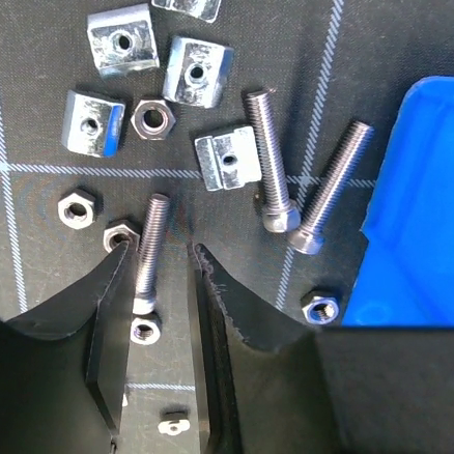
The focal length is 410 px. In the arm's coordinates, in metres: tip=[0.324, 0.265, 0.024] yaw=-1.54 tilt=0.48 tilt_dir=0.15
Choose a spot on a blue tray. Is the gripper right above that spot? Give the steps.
Blue tray: pixel (446, 205)
Where the gripper would land: (161, 244)
Offset right in the image: about 0.079 m
Offset up in the image: about 0.034 m
Image right, in the arm's axes = (cos(yaw), sin(yaw)) = (cos(-1.54), sin(-1.54)) = (0.031, -1.000)
Image up, in the arm's axes = (-sin(yaw), cos(yaw)) = (1.000, 0.031)
Move = offset right * image right + offset up * image up = 0.079 * (0.031, -1.000) + 0.034 * (1.000, 0.031) = (0.036, -0.078) m
New position = tip + move = (0.324, 0.265) + (0.036, -0.078) = (0.360, 0.187) m
Distance to move = sqrt(0.036^2 + (-0.078)^2) = 0.086 m
Lined up (within 0.02 m)? 0.086 >= 0.02, so no
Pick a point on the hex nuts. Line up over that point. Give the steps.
Hex nuts: pixel (119, 233)
Where the gripper would land: (161, 244)
Offset right in the image: about -0.016 m
Offset up in the image: about 0.005 m
Image right, in the arm's axes = (cos(yaw), sin(yaw)) = (cos(-1.54), sin(-1.54)) = (0.031, -1.000)
Image up, in the arm's axes = (-sin(yaw), cos(yaw)) = (1.000, 0.031)
Move = offset right * image right + offset up * image up = -0.016 * (0.031, -1.000) + 0.005 * (1.000, 0.031) = (0.005, 0.016) m
New position = tip + move = (0.324, 0.265) + (0.005, 0.016) = (0.329, 0.281) m
Distance to move = sqrt(0.005^2 + 0.016^2) = 0.017 m
Lined up to begin with (within 0.02 m)? 0.017 < 0.02, so yes
